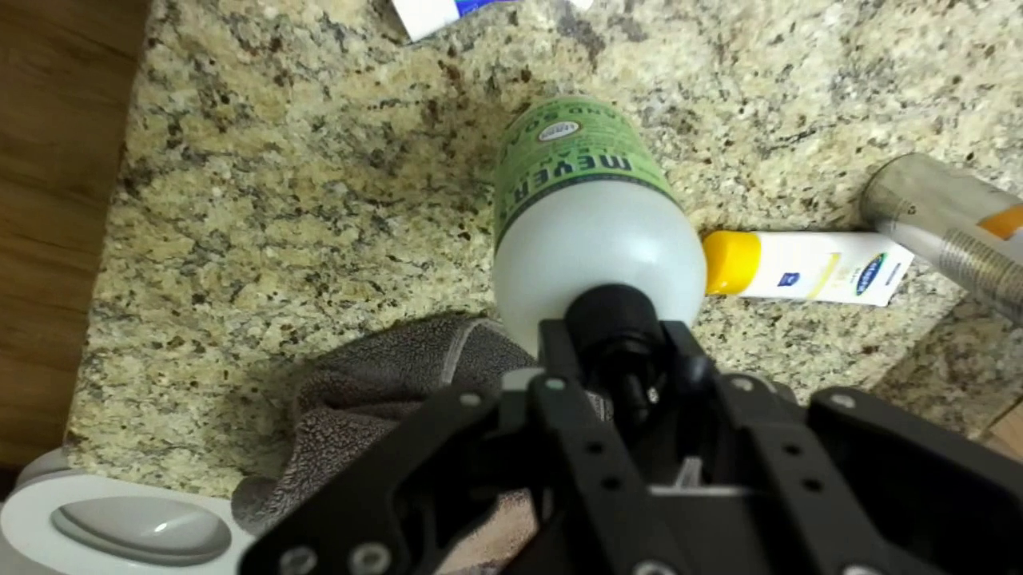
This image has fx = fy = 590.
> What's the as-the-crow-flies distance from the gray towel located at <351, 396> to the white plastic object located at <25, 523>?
roughly 1023 mm
